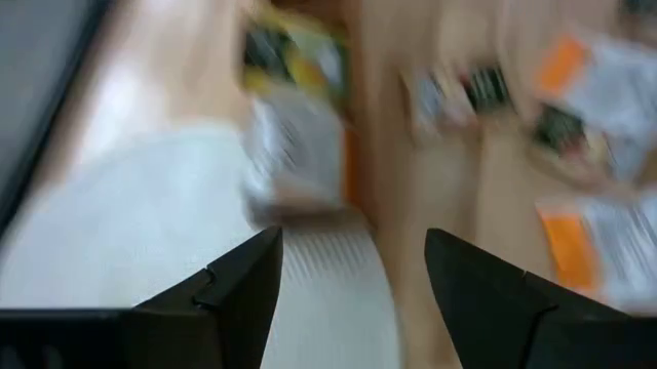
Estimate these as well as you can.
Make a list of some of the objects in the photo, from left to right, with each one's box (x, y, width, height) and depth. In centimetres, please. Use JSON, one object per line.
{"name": "dark grey panel", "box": [0, 0, 109, 230], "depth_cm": 36.8}
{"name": "white plate", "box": [0, 124, 402, 245], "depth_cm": 29.1}
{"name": "small food packet", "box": [242, 5, 108, 111], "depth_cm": 22.8}
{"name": "small food packet", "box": [242, 86, 115, 136], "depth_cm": 19.2}
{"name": "small food packet", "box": [402, 65, 110, 76], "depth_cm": 25.7}
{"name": "small food packet", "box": [537, 191, 120, 124], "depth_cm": 20.7}

